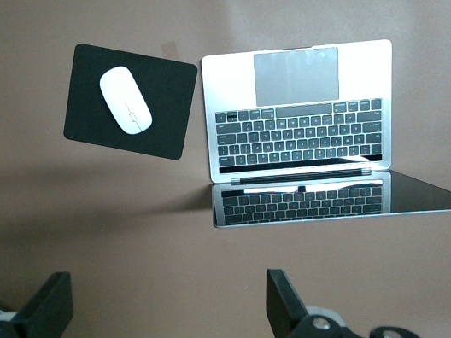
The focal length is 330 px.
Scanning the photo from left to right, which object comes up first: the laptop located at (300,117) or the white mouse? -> the white mouse
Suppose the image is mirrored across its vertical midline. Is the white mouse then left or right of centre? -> right
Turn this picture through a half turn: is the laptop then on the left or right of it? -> left
